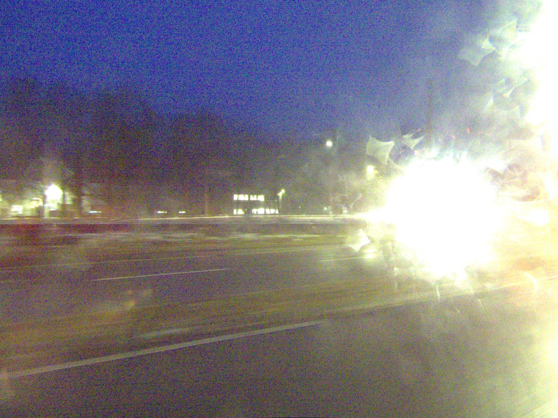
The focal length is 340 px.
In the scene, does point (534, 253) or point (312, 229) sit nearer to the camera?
point (534, 253)

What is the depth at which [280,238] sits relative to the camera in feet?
49.8

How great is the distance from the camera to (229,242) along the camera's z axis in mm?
13310

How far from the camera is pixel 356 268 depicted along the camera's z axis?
29.2 ft

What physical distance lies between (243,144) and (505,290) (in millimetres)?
56168

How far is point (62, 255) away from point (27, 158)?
42667 mm

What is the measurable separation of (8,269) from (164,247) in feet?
13.5

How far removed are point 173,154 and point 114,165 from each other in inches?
327

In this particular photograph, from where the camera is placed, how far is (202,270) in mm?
8713

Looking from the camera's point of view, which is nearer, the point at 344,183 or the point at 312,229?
the point at 312,229

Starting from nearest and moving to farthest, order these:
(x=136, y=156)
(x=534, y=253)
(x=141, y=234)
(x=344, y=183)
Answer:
(x=534, y=253), (x=141, y=234), (x=344, y=183), (x=136, y=156)

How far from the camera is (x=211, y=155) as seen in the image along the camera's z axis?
47.0 meters

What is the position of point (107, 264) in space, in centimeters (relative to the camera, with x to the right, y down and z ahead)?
(-525, 163, 1083)

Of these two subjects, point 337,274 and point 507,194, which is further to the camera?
point 507,194

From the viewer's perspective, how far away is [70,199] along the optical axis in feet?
130

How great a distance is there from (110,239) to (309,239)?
7874 millimetres

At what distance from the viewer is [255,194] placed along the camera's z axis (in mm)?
57167

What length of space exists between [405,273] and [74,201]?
50339 mm

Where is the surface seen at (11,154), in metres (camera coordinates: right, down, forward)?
(-29.37, -5.79, 39.64)

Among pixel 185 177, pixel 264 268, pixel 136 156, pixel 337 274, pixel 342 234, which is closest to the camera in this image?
pixel 337 274

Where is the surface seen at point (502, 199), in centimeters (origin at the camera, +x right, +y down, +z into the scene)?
(4063, -162, 6036)

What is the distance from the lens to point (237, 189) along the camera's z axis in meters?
60.5

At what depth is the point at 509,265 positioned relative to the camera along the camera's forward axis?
866cm
